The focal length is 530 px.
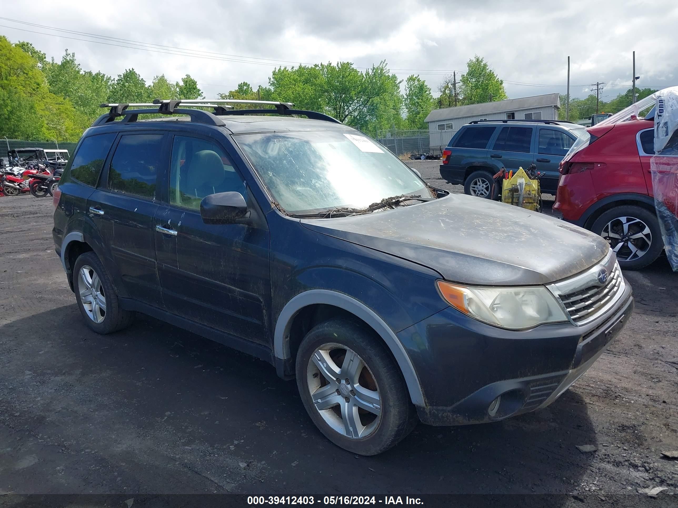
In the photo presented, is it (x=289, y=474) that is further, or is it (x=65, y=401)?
(x=65, y=401)

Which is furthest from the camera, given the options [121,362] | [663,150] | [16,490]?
[663,150]

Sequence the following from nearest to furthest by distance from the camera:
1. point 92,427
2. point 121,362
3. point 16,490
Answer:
point 16,490, point 92,427, point 121,362

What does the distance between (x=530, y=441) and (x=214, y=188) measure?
8.50 ft

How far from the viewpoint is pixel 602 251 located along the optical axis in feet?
10.5

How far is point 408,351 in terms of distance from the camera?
262 centimetres

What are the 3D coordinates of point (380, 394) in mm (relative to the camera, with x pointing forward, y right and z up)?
(2770, 218, -733)

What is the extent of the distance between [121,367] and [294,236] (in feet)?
7.18

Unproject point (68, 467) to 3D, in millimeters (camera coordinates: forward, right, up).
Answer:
(3000, -1533, -1207)

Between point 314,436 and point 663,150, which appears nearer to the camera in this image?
point 314,436

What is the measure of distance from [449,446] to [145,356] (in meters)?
2.70

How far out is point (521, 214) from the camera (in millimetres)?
3633

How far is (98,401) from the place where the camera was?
12.3 feet

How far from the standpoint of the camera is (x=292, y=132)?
395 cm

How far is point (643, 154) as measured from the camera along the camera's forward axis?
620 cm

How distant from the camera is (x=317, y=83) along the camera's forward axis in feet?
215

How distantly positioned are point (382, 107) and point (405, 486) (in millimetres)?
67153

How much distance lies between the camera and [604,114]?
18.2m

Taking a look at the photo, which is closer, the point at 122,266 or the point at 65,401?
the point at 65,401

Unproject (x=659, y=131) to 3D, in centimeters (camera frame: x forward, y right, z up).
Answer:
(601, 364, 139)

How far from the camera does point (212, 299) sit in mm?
3662

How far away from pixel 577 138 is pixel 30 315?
10.5m

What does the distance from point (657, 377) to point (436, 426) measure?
1825 mm
